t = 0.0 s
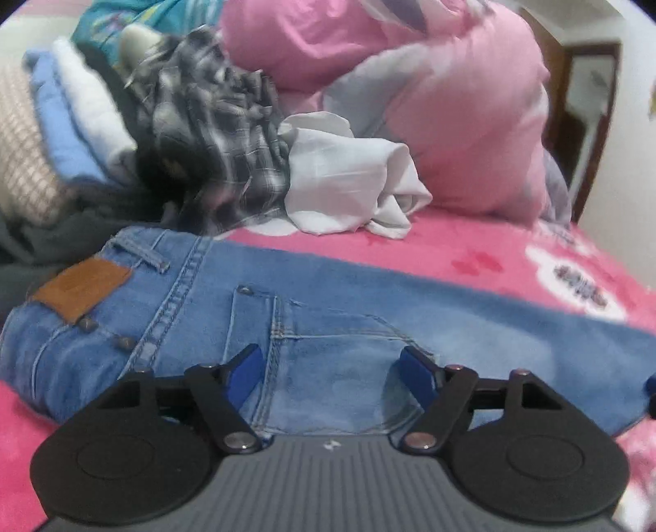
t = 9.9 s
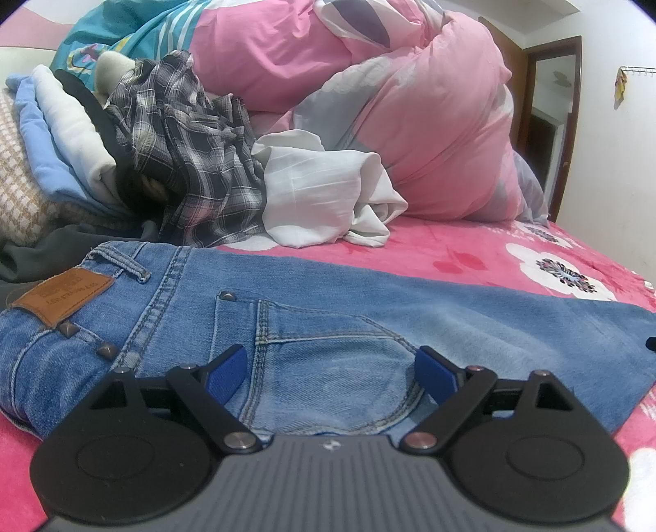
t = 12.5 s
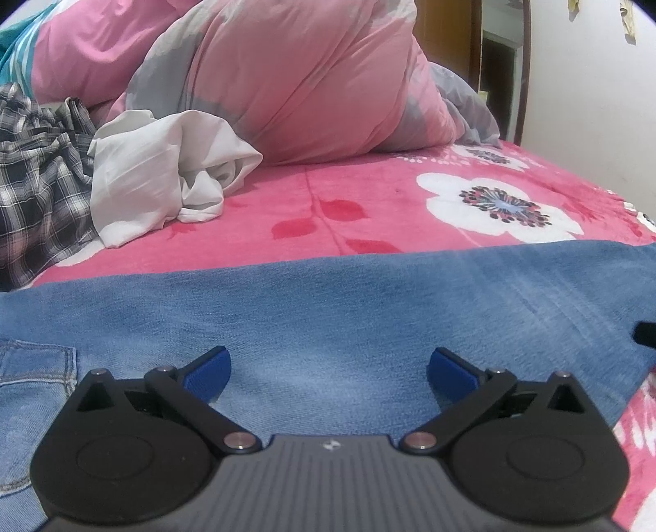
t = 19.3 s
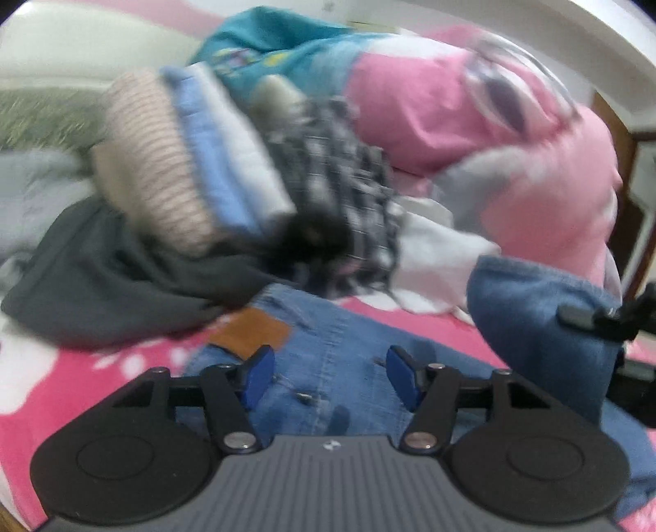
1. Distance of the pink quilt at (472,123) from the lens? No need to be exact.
The pink quilt at (472,123) is at a depth of 17 inches.
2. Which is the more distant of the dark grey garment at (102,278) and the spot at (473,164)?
Between the dark grey garment at (102,278) and the spot at (473,164), the greater distance from the camera belongs to the spot at (473,164).
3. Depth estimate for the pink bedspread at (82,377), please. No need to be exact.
The pink bedspread at (82,377) is at a depth of 6 inches.
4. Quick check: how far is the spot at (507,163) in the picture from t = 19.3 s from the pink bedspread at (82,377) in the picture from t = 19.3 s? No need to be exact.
As the crow flies, the spot at (507,163) in the picture from t = 19.3 s to the pink bedspread at (82,377) in the picture from t = 19.3 s is 23 inches.
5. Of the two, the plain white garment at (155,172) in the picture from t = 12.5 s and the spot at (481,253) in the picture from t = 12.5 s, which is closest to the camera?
Of the plain white garment at (155,172) in the picture from t = 12.5 s and the spot at (481,253) in the picture from t = 12.5 s, nearest the camera position is the spot at (481,253) in the picture from t = 12.5 s.
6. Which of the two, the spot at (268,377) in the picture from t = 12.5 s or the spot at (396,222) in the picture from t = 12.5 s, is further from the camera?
Between the spot at (268,377) in the picture from t = 12.5 s and the spot at (396,222) in the picture from t = 12.5 s, the object deeper in the scene is the spot at (396,222) in the picture from t = 12.5 s.
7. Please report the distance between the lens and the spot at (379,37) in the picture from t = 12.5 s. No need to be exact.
In camera coordinates, the spot at (379,37) in the picture from t = 12.5 s has a depth of 14 inches.
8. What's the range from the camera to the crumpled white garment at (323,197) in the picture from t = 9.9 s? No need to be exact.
The distance between the lens and the crumpled white garment at (323,197) in the picture from t = 9.9 s is 14 inches.
